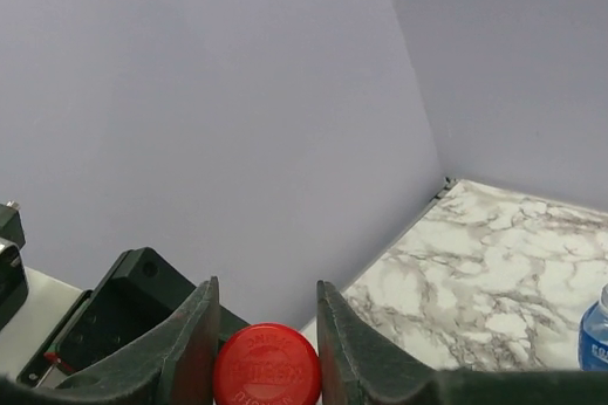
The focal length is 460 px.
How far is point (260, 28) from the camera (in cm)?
63.8
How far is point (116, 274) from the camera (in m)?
0.207
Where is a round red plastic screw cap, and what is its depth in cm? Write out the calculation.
Pixel: (267, 368)
Edges: (213, 383), (320, 383)
Apparent span = 320 - 213 = 107 px
Physical span: about 2.8 cm
Distance from the camera = focal length * physical span / apparent span = 460 * 2.8 / 107 = 12.0 cm
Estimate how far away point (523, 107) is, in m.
0.716
